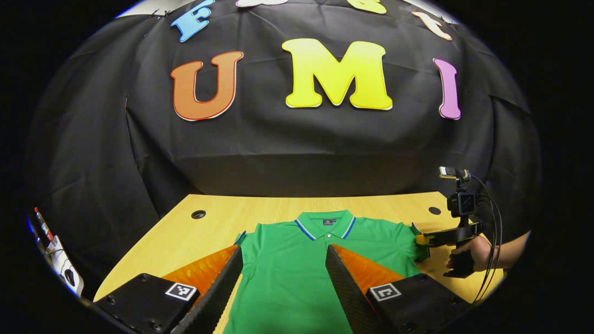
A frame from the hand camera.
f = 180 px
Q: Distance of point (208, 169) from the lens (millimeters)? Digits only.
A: 578
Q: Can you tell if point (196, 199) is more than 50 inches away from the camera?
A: no
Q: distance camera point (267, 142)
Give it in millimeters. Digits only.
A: 537
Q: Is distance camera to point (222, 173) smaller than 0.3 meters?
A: no
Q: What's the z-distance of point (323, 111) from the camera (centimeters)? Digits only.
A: 49.4
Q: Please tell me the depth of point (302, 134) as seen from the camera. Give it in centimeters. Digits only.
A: 52.0
